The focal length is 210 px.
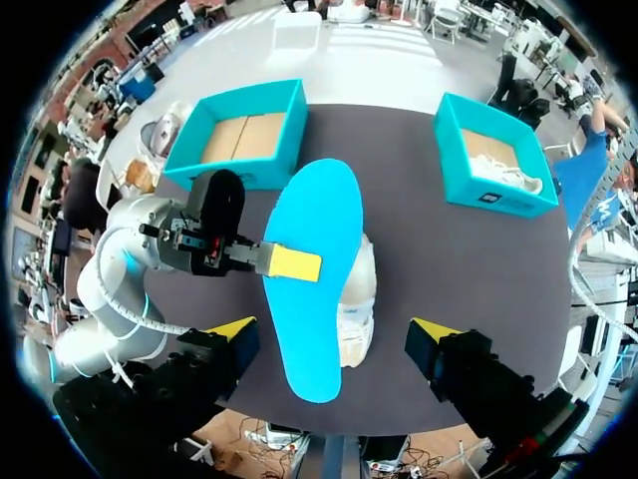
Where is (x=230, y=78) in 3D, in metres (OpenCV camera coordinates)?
(-0.667, -1.081, 0.909)

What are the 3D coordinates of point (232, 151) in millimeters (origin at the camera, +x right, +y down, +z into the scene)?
(-319, -297, 559)

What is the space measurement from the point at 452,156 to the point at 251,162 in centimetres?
47.7

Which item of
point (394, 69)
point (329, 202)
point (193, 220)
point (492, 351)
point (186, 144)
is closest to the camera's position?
point (193, 220)

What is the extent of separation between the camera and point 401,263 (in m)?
0.469

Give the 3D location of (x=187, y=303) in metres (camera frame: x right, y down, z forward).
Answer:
(-0.424, 0.170, 0.485)

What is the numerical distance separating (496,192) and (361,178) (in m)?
0.351

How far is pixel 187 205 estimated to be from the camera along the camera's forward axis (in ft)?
0.558

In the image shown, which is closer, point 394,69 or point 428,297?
point 428,297

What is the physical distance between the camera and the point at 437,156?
1.705 ft

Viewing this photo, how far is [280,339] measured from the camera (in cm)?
18.2

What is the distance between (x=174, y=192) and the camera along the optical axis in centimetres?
55.9

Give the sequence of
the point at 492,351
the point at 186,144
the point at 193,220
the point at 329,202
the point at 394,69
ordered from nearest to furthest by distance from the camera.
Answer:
1. the point at 193,220
2. the point at 329,202
3. the point at 492,351
4. the point at 186,144
5. the point at 394,69

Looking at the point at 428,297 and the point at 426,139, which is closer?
the point at 428,297

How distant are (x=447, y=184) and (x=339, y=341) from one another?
464 millimetres

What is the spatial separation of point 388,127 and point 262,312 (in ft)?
2.046

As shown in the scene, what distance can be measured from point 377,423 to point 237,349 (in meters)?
0.538

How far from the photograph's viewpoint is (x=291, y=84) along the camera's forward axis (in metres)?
0.455

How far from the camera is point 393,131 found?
1.783ft

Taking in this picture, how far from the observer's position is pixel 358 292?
358 mm

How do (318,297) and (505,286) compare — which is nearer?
(318,297)

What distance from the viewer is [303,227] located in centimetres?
18.4

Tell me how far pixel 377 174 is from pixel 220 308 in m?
0.542
